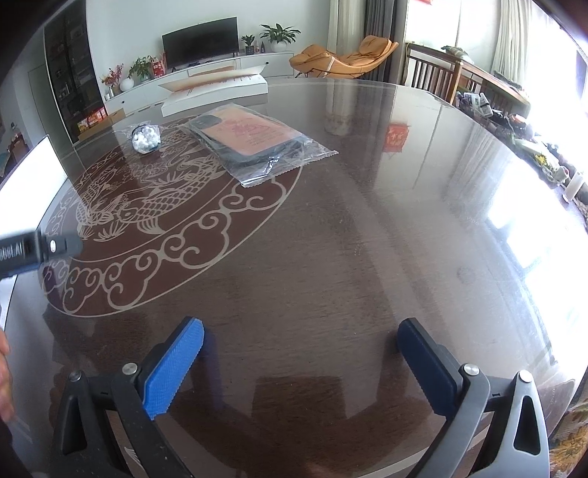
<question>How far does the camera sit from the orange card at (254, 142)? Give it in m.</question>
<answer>Approximately 0.209 m.</answer>
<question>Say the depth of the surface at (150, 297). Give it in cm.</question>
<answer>Approximately 12.3 cm.</answer>
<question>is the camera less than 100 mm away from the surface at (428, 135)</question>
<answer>No.</answer>
